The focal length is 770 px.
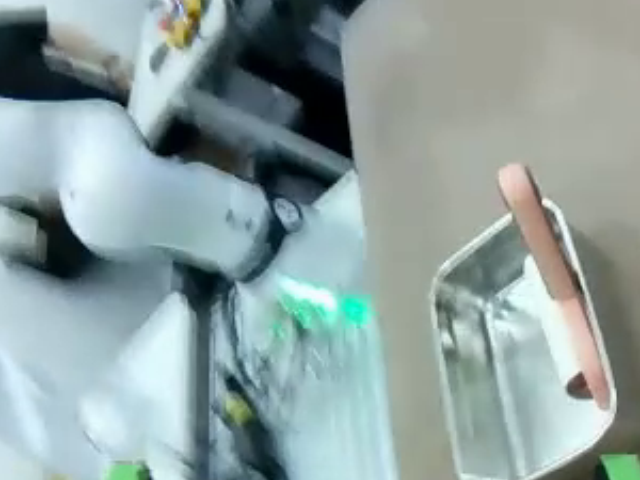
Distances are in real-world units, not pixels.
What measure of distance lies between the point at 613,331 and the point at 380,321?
26.0 centimetres

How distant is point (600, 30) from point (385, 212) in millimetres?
274

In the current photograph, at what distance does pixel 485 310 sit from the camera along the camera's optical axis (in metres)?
0.574

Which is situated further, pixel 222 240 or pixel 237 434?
pixel 237 434

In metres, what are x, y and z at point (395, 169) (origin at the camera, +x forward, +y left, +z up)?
(0.767, -0.075, 0.070)

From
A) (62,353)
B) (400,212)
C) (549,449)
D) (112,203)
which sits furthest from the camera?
(62,353)

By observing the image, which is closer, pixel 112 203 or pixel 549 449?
pixel 549 449

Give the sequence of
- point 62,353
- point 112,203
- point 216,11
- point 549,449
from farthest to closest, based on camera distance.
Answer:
point 62,353, point 216,11, point 112,203, point 549,449

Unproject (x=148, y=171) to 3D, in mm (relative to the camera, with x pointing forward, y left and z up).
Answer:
(871, 197, 78)

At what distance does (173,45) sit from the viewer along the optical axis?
7.384 ft

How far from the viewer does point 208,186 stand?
0.927 m

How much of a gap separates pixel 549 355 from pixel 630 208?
0.118 metres

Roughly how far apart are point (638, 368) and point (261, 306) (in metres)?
0.637

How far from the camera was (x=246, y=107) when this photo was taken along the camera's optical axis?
226.7cm

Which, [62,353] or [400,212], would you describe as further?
[62,353]

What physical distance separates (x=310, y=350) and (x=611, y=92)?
0.597 metres

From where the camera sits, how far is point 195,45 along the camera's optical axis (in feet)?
6.927

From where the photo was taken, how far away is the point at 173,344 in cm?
135.0

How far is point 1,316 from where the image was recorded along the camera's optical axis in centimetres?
238.4

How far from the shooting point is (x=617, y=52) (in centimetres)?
56.7

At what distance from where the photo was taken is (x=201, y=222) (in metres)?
0.917

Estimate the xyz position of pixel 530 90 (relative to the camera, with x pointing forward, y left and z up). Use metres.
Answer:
(0.638, -0.178, 0.129)
